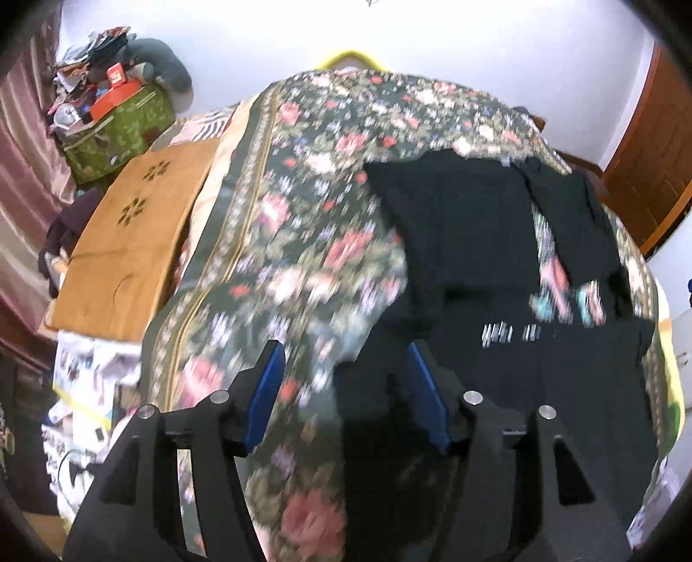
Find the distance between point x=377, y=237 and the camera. Roughly 10.5 inches from the viewpoint.
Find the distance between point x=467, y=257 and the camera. Roughly 8.0 inches from the viewpoint.
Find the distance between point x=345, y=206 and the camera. Roughly 13.4 inches from the viewpoint.
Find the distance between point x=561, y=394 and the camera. Roughly 5.0 inches from the viewpoint.
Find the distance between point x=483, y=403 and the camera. Roughly 2.8 inches from the viewpoint.
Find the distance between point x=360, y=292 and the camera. Roughly 8.7 inches from the viewpoint.
